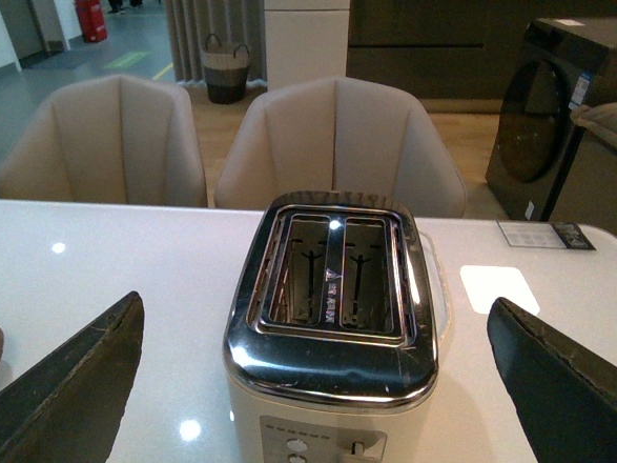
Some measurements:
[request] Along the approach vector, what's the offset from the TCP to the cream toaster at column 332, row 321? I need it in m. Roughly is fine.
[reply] 0.15 m.
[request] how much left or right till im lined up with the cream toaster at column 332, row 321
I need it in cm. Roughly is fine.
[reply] Estimate: 3 cm to the right.
